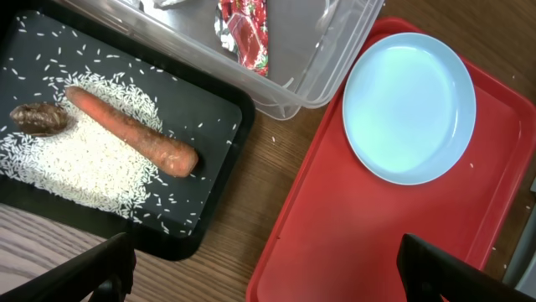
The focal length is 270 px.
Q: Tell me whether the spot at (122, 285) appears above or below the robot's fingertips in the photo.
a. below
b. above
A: a. below
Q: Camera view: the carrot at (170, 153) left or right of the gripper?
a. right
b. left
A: b. left
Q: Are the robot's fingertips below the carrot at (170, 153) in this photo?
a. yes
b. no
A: a. yes
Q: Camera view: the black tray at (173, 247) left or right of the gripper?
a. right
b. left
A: b. left
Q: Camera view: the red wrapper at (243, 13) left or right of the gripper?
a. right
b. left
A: b. left
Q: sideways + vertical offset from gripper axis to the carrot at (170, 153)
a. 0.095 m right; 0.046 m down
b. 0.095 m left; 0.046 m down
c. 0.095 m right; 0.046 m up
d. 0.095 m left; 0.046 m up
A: b. 0.095 m left; 0.046 m down
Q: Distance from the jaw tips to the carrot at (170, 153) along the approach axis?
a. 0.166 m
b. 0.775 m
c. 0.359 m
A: a. 0.166 m
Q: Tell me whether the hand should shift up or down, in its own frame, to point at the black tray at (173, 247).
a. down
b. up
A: a. down
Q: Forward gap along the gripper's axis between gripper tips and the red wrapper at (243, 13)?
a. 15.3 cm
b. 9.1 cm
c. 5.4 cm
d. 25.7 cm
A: d. 25.7 cm
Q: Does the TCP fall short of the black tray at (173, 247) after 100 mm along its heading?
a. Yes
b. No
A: a. Yes
